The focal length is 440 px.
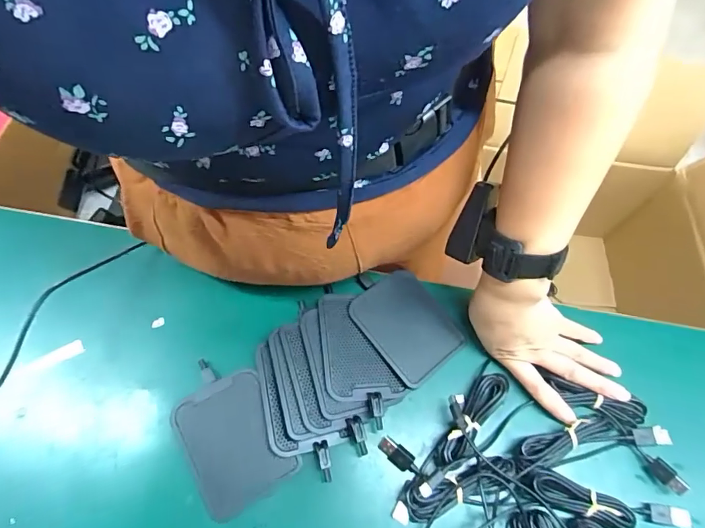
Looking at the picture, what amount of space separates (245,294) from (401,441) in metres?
0.202

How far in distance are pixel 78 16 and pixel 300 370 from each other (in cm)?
30.4

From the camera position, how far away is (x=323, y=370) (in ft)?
1.268

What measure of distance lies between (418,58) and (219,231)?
20.7 centimetres

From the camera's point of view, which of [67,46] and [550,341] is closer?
[67,46]

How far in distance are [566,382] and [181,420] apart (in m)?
0.338

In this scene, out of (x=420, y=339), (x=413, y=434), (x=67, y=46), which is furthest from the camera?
(x=420, y=339)

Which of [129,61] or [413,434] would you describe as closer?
[129,61]

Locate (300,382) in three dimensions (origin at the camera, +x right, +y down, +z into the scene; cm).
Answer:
(-4.4, 10.2, 38.0)

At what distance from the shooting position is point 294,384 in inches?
14.94

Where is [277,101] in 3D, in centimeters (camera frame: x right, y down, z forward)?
(-2.7, -5.9, 16.3)

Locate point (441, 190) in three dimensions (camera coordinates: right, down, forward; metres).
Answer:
(0.069, -0.056, 0.338)

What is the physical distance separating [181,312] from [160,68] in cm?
33.1

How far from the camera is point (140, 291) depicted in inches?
17.42

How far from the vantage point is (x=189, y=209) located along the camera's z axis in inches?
12.57

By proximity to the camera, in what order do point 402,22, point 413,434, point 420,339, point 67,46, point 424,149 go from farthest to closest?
1. point 420,339
2. point 413,434
3. point 424,149
4. point 402,22
5. point 67,46

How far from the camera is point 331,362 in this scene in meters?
0.391

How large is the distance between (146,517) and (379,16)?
0.409 metres

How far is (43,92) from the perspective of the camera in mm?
149

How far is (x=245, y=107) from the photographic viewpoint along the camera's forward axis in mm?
170

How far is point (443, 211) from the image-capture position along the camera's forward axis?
0.360m

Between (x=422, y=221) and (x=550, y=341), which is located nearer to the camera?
(x=422, y=221)

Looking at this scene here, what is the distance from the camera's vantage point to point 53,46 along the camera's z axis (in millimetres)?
136
